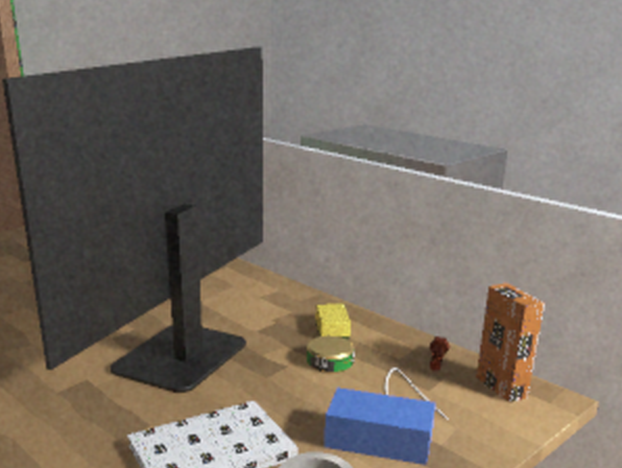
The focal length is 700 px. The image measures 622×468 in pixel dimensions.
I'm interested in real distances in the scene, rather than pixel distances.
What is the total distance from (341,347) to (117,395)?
0.392 m

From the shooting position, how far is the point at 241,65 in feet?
4.269

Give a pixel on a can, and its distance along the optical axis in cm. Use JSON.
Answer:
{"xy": [330, 354], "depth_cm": 120.7}

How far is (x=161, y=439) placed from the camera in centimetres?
97.6

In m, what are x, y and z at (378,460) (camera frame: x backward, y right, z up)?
(-0.975, 0.096, -0.325)

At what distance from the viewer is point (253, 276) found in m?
1.637

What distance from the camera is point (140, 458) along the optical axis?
94.3 centimetres

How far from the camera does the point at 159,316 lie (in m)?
1.416

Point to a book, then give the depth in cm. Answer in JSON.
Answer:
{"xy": [209, 450], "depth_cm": 95.5}

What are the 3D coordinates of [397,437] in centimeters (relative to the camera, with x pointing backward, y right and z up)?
(-96.5, 12.1, -28.8)

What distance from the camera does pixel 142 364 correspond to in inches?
47.37

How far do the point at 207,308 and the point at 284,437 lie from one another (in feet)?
1.717

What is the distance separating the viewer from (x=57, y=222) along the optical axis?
0.924 metres

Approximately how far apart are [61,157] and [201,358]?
465 millimetres

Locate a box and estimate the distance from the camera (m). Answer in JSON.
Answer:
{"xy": [380, 425], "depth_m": 0.966}

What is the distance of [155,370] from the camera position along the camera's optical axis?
3.883 feet
